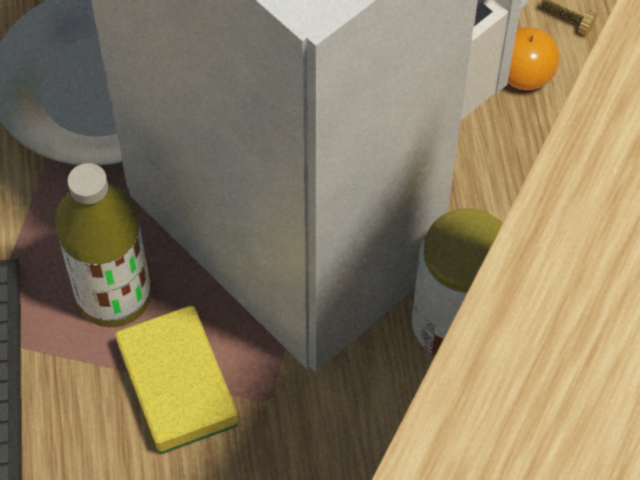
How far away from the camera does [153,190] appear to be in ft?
4.82

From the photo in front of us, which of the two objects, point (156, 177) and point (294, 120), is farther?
point (156, 177)

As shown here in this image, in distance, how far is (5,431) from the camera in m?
1.41

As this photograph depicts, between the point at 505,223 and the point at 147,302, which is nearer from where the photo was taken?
the point at 505,223

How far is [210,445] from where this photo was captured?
1.42 meters

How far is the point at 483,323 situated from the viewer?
80.6 centimetres

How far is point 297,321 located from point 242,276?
72 mm

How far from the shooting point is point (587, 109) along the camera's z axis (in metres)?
0.87

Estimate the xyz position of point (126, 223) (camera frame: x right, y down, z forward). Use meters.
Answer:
(-0.158, -0.013, 1.353)

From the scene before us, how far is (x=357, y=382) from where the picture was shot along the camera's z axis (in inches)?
56.94

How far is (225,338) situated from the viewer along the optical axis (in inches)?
57.72

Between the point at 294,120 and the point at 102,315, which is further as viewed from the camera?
the point at 102,315

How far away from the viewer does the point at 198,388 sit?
4.633 feet

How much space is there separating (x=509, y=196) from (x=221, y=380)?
12.91 inches

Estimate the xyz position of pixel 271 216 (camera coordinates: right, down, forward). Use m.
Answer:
(-0.037, -0.018, 1.274)

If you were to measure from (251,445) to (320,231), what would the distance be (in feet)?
0.86

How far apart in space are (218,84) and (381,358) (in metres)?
0.37
